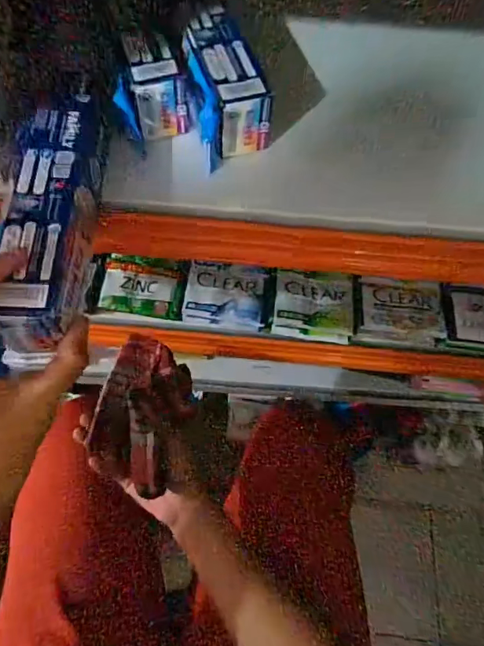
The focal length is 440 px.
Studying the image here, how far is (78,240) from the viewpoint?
10.50 inches

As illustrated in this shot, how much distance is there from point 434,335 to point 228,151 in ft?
0.98

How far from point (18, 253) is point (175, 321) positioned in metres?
0.26

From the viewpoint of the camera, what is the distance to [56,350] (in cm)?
24.0

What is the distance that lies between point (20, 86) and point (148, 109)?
0.08 meters

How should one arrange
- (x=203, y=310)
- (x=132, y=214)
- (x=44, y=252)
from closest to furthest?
(x=44, y=252)
(x=132, y=214)
(x=203, y=310)

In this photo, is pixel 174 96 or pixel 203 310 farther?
pixel 203 310

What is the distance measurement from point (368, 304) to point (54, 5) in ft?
1.22

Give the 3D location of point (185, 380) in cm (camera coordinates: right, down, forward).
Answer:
(-6.2, 6.4, 48.1)

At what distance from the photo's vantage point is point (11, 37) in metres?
0.28

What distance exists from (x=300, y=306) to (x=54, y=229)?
29.8cm

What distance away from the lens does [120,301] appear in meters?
0.49

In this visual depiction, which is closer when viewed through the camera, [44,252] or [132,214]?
[44,252]

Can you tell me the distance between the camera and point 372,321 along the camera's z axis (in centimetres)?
48.4

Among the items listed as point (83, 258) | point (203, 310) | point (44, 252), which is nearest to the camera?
point (44, 252)

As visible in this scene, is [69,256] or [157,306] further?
[157,306]

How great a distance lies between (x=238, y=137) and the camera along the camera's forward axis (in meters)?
0.33

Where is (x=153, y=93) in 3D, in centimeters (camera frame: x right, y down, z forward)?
(-6.1, -15.7, 31.0)

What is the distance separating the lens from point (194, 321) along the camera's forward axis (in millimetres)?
489

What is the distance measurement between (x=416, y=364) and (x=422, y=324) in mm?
45

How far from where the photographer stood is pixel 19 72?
28.5cm

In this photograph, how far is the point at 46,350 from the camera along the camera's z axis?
0.24 metres

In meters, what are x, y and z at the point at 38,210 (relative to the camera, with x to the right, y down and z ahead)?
(-0.118, -0.065, 0.253)
